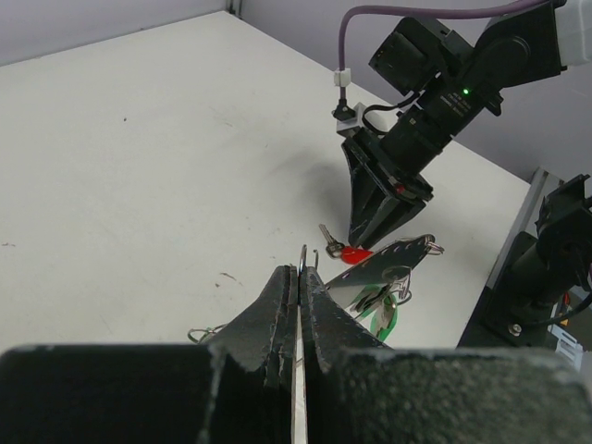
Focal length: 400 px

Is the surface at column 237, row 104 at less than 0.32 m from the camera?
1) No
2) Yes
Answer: 1
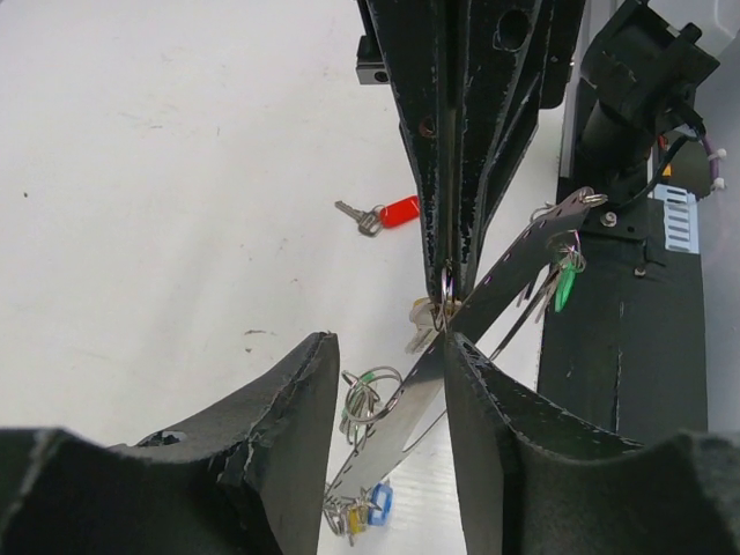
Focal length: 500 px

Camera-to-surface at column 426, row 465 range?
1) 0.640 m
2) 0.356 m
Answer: 2
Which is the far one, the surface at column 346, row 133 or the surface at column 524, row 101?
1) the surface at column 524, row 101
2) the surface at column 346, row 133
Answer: 2
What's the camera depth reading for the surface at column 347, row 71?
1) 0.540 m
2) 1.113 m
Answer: 1
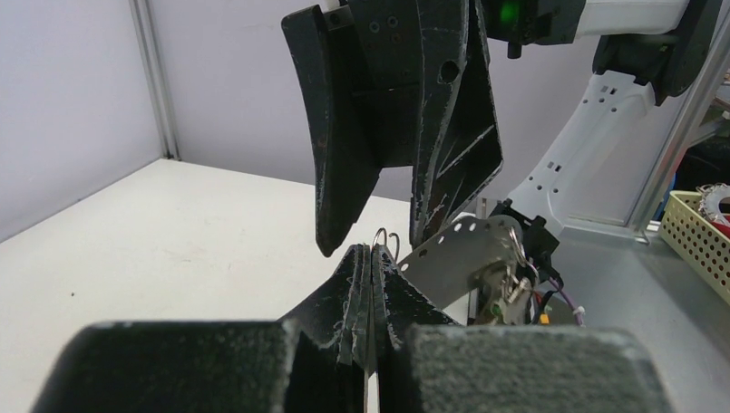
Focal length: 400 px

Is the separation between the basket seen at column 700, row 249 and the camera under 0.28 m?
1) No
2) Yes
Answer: 1
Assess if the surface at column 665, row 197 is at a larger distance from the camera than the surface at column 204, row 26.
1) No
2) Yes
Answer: 1
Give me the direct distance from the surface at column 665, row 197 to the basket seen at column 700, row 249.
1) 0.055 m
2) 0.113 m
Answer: 2
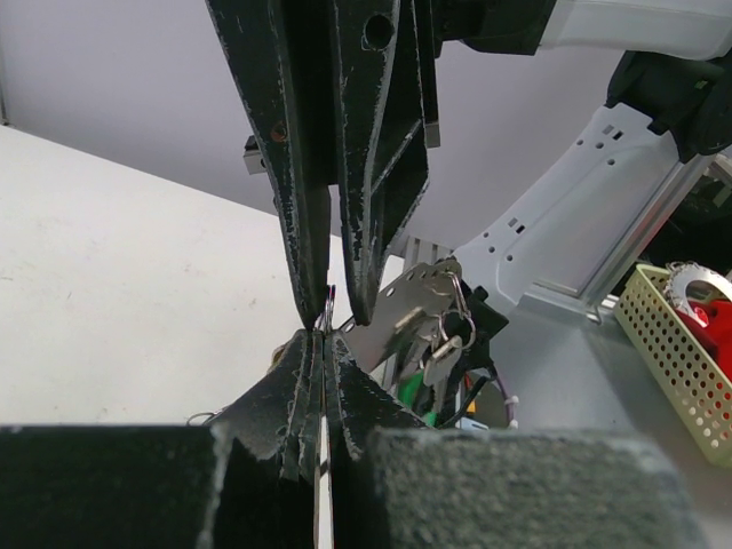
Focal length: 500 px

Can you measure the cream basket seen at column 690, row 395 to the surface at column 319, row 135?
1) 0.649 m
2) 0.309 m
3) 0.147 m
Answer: 1
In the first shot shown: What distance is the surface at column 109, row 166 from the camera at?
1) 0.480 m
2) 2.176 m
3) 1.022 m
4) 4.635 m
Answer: 1
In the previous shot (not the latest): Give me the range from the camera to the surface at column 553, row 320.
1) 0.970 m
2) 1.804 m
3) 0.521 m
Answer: 3
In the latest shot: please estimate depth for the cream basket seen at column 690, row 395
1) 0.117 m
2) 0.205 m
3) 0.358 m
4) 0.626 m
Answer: 4
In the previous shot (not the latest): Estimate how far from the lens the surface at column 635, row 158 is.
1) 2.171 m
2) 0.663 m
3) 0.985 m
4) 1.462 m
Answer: 2
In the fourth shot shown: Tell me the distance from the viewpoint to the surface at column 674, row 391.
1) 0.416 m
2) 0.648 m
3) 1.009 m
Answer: 2
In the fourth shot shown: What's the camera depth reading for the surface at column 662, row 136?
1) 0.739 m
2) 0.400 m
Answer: 2
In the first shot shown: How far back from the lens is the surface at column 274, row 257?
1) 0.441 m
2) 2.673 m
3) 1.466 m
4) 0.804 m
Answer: 1
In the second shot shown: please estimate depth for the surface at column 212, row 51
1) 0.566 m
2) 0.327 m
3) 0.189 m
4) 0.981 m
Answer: 1
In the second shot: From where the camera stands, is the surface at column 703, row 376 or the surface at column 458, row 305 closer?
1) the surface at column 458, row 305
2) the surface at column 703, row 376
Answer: 1
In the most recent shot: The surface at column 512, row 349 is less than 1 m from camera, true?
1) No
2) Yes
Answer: 2
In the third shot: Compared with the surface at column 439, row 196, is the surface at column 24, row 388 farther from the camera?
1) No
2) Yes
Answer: 2
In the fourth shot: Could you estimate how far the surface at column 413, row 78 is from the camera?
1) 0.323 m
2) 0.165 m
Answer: 2
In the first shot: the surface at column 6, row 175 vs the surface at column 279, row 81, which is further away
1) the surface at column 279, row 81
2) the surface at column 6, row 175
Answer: 1
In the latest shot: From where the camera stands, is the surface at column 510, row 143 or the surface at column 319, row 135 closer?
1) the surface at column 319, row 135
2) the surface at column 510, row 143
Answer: 1
